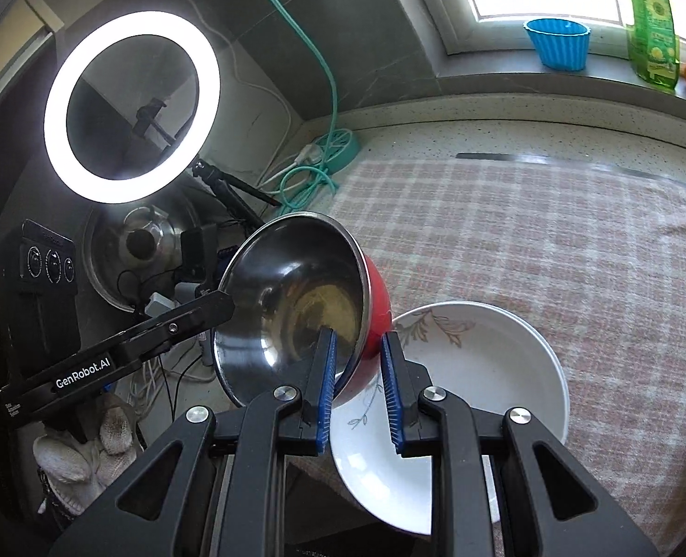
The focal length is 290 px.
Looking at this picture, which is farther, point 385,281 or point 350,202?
point 350,202

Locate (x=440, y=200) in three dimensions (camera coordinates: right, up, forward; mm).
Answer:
(119, 95, 325)

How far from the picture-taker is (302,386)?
0.09 metres

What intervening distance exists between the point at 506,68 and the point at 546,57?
0.246 ft

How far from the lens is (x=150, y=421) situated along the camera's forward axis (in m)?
0.47

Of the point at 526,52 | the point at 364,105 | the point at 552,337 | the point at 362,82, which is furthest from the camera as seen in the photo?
the point at 364,105

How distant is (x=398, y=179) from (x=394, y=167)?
0.03m

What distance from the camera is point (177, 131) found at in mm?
322

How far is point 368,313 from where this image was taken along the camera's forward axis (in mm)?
112

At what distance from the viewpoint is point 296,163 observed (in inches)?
19.34

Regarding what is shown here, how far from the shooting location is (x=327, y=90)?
0.51 metres

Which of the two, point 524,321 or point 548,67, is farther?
point 548,67

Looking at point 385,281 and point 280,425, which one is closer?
point 280,425

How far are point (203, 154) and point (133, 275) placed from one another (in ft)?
0.88

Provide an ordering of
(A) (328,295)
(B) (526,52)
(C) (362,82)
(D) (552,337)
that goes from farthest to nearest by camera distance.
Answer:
1. (C) (362,82)
2. (B) (526,52)
3. (D) (552,337)
4. (A) (328,295)

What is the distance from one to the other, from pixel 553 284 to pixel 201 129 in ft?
1.54

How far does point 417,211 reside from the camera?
1.098 feet

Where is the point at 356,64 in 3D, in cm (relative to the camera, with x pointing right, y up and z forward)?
(2.1, 38.9, 41.4)

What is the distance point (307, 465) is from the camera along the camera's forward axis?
26.0cm

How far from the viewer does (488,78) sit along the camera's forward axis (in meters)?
0.33

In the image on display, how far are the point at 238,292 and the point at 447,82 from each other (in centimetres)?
45.8

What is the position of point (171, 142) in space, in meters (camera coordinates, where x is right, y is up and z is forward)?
(-0.246, 0.188, 0.317)

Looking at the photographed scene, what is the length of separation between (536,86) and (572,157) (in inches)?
5.07
